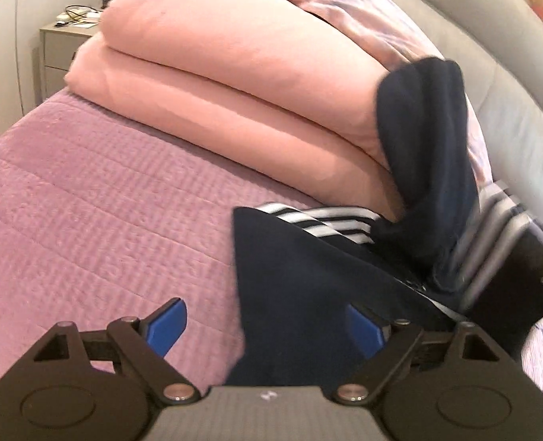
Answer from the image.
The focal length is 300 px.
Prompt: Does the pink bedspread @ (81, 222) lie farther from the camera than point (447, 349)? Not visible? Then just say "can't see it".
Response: Yes

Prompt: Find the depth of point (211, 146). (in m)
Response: 0.358

